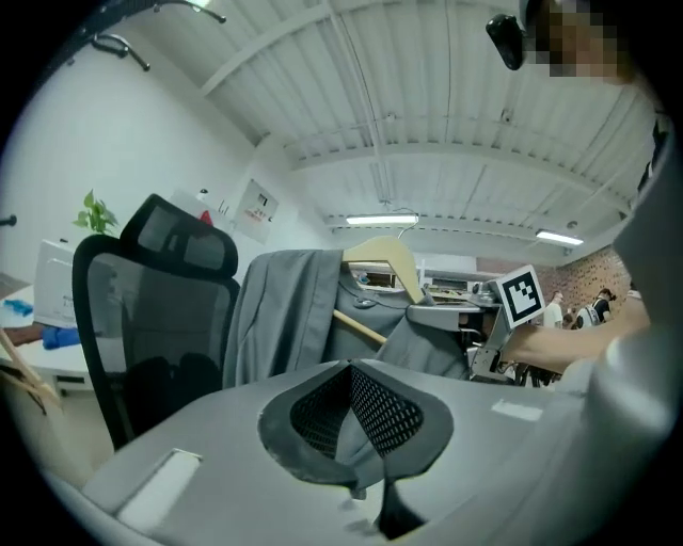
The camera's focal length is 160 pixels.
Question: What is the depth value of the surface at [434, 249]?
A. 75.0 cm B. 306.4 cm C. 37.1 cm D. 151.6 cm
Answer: B

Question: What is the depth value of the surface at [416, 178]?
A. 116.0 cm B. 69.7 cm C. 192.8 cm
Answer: C

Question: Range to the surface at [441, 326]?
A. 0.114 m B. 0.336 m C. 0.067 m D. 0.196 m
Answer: D

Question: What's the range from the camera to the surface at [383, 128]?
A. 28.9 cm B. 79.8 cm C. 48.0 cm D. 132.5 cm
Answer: D

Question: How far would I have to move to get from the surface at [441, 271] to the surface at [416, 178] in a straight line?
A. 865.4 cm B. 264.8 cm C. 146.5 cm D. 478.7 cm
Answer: C

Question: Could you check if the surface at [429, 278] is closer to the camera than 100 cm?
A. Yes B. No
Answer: B

